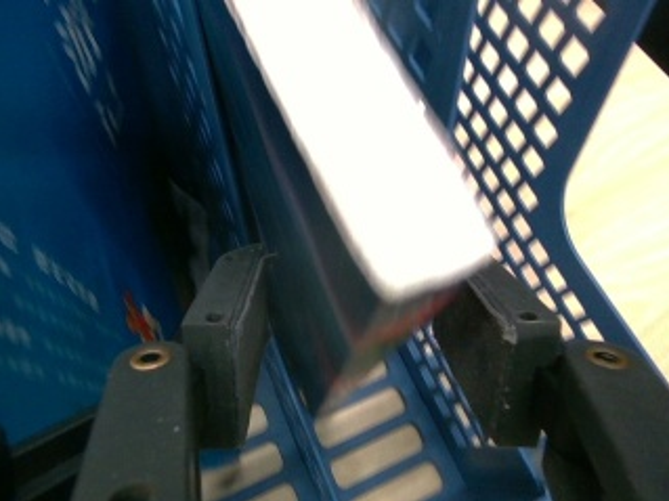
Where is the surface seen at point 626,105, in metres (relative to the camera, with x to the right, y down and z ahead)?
(0.267, -0.133, 0.431)

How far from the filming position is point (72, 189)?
0.401ft

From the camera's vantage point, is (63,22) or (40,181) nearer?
(40,181)

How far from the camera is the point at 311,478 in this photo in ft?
0.856

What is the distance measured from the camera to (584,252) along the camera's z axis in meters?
0.357

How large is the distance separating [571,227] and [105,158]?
338 mm

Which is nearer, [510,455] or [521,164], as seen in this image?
[510,455]

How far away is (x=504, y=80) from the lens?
260 millimetres

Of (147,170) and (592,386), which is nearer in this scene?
(592,386)

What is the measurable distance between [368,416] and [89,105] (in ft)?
0.747

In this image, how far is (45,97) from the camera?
4.49 inches

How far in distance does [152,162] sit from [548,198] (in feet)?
0.699

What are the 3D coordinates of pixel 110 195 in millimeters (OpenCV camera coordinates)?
(-77, -19, 152)

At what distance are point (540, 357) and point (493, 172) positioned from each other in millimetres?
228

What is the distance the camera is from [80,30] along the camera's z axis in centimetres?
14.0

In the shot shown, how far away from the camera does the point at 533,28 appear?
220 mm

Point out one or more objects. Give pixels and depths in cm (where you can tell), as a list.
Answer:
- book (357, 158)
- blue rack (533, 116): 24.1 cm

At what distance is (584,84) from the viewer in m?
0.210
